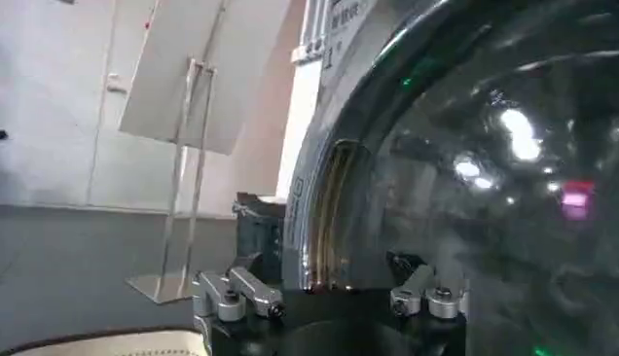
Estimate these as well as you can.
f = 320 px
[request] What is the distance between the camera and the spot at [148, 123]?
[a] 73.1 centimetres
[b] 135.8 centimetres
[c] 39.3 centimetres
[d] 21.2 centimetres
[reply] [b]
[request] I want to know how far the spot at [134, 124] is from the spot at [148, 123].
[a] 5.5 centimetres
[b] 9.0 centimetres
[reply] [a]
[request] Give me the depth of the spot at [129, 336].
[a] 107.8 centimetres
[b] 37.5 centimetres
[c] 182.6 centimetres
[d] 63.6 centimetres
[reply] [d]
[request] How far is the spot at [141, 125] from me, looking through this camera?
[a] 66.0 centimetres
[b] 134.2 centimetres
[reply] [b]
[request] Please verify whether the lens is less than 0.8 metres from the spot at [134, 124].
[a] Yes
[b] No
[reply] [b]
